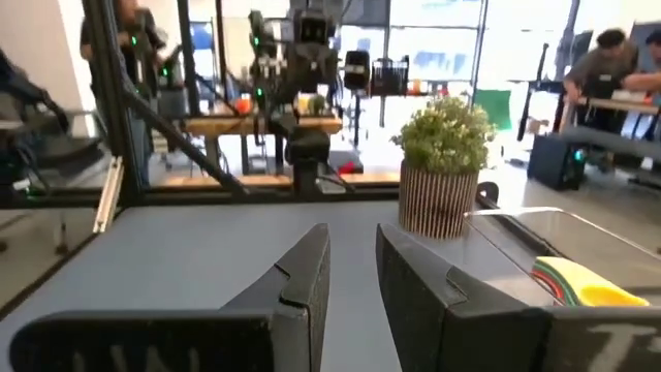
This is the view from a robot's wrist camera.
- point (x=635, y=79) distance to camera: 241.8 cm
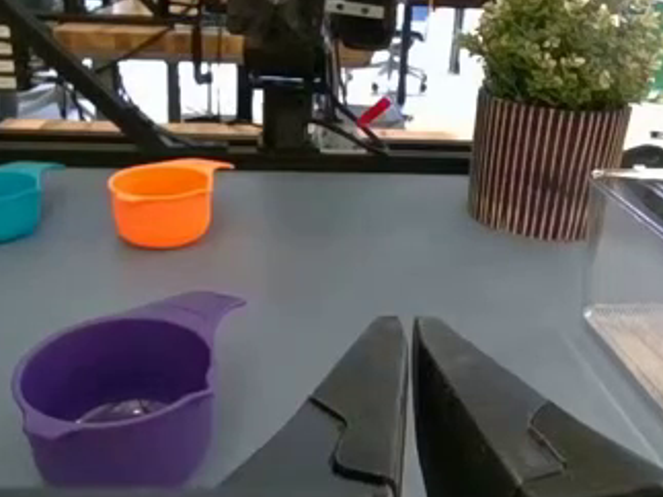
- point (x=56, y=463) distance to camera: 26.8 cm
